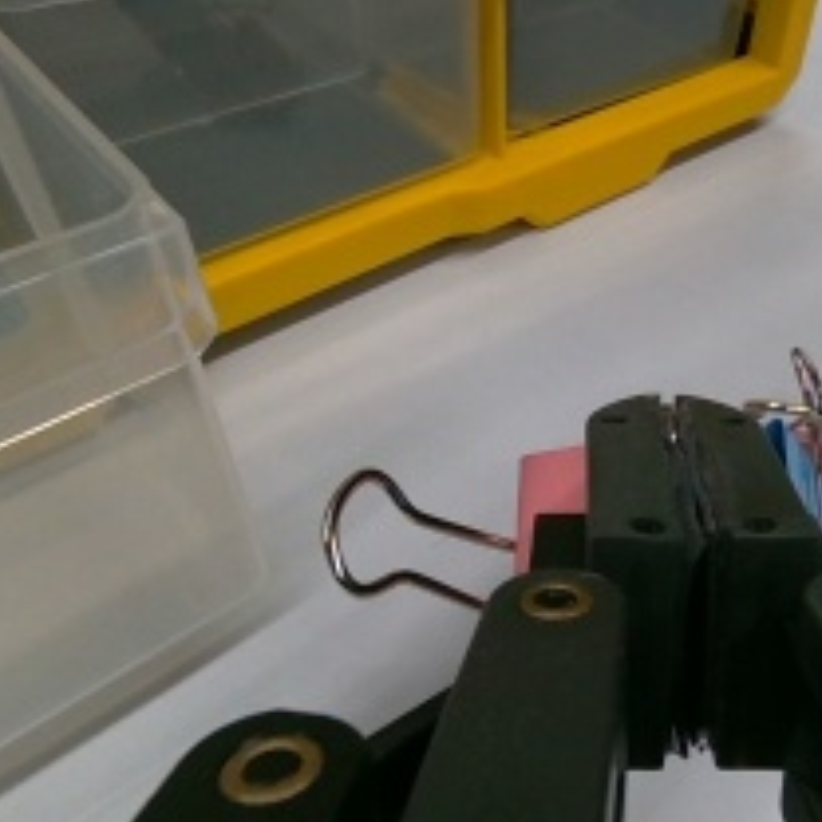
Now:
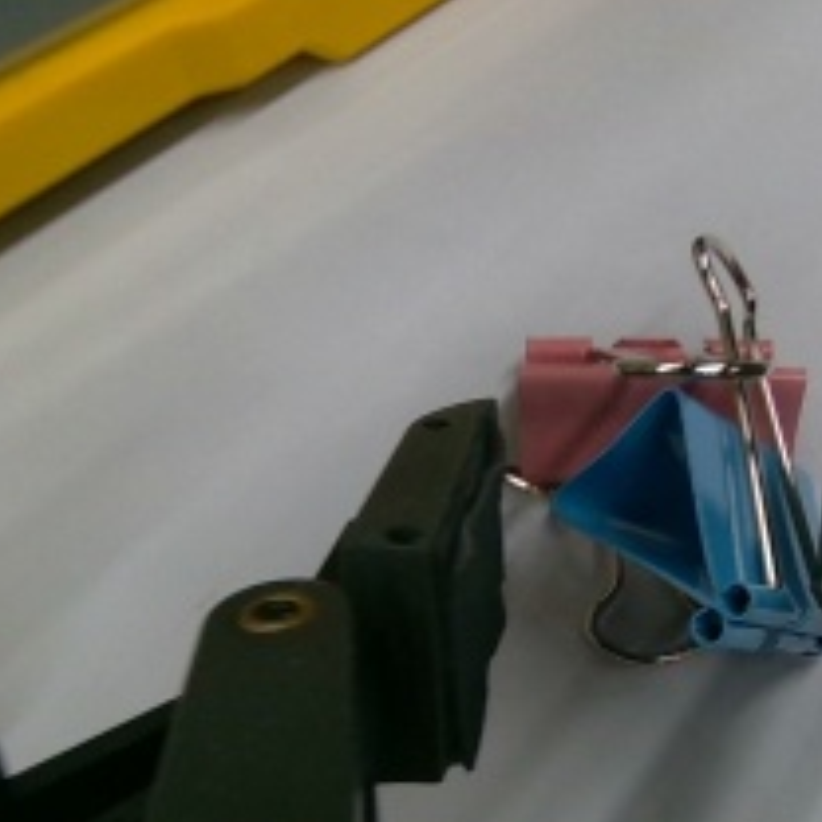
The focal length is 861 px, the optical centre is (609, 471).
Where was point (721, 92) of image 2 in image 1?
[802, 279]
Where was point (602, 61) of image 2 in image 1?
[721, 249]
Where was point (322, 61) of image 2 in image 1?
[531, 225]
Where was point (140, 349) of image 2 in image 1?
[400, 386]
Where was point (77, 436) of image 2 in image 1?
[356, 432]
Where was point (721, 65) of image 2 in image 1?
[804, 262]
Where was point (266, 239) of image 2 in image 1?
[486, 330]
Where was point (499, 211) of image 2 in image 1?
[644, 334]
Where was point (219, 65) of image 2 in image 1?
[472, 218]
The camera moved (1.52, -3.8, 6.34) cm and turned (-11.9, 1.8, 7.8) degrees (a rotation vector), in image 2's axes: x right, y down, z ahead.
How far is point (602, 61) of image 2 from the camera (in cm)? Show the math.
Same point in image 1: (721, 249)
Lens distortion: small
Without the rotation = (721, 249) rotated by (11.9, -1.8, -7.8) degrees = (655, 33)
Shift in x = 655 - 602 = 53 px
Pixels from centre = 655 - 609 = 46 px
Depth = (focal length · move right - pixels from centre · move ahead) / shift = (861 · 1.52 - 46 · 6.34) / 53 = (1308.72 - 291.64) / 53 = 1017.08 / 53 = 19.2 cm
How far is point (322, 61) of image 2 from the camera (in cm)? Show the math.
Same point in image 1: (531, 225)
Lens distortion: small
Without the rotation = (531, 225) rotated by (11.9, -1.8, -7.8) degrees = (447, 32)
Shift in x = 447 - 322 = 125 px
Pixels from centre = 447 - 609 = -162 px
Depth = (focal length · move right - pixels from centre · move ahead) / shift = (861 · 1.52 - (-162) · 6.34) / 125 = (1308.72 - (-1027.08)) / 125 = 2335.8 / 125 = 18.7 cm
